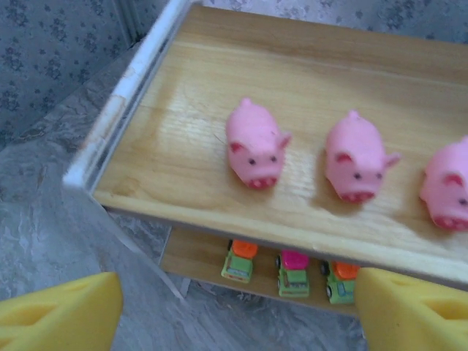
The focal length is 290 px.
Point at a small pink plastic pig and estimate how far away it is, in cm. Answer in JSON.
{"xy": [257, 144], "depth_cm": 14.4}
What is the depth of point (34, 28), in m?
0.575
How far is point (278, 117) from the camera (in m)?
0.188
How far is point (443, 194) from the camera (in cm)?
14.2
